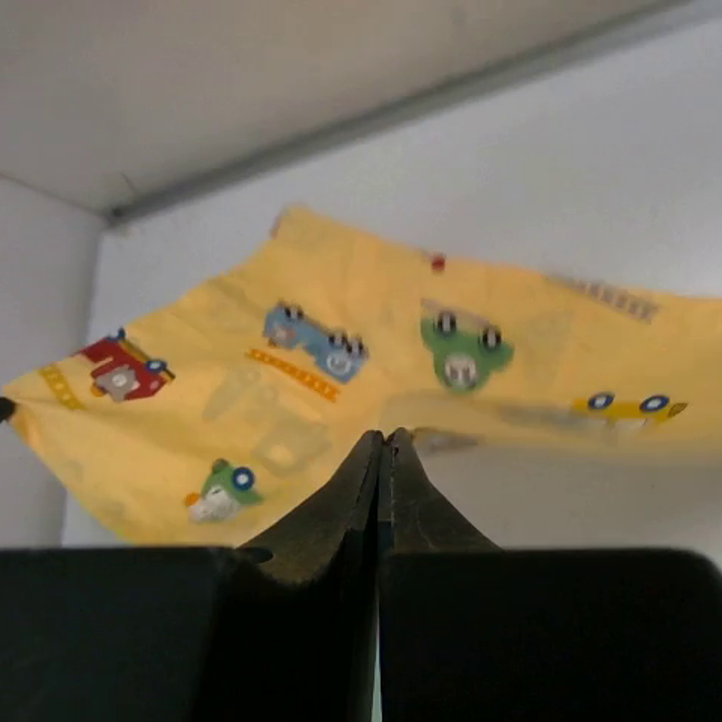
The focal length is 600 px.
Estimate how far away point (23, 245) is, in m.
0.78
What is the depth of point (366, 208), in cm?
60.1
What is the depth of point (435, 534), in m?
0.08
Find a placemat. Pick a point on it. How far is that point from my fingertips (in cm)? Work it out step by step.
Where the fingertips would meet: pixel (386, 442), depth ≈ 14.9 cm
Placemat: pixel (376, 346), depth ≈ 54.3 cm
Ahead = object depth - fingertip depth = 54.3 - 14.9 = 39.4 cm
Right of the fingertips ≈ -2.3 cm
Down from the fingertips ≈ -3.6 cm
Total distance = √(ahead² + right² + down²) = √(39.4² + (-2.3)² + (-3.6)²) = 39.6 cm
